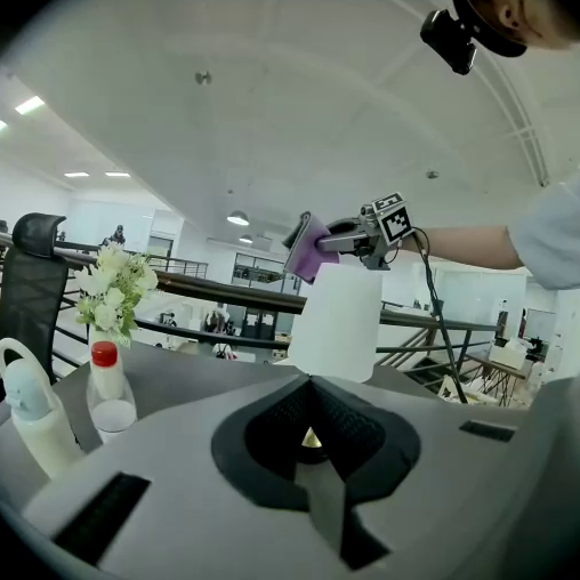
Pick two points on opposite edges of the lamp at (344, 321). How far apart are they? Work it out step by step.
Real size ≈ 12.5 cm
Edge pixels: (302, 315), (378, 327)
Size in pixels = sqrt((378 - 302)^2 + (327 - 315)^2) = 77 px
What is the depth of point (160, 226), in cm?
388.6
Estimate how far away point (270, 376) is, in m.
0.540
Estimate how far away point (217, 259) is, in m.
6.351
